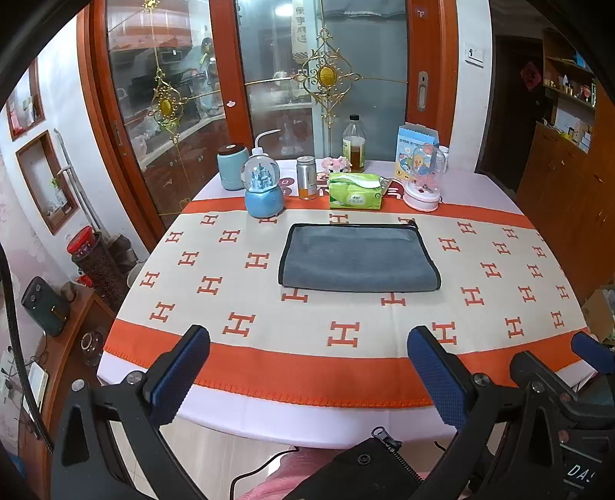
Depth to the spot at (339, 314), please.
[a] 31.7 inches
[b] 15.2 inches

b

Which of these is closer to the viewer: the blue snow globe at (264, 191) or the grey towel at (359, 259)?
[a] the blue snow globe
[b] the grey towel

b

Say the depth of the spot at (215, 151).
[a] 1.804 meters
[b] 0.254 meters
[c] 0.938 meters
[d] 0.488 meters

c

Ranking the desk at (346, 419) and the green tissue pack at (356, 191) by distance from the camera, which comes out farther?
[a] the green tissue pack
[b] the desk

a

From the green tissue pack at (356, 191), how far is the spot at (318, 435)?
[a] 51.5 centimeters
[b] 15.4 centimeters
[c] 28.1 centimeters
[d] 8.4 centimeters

a

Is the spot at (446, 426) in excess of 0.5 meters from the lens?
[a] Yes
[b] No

b

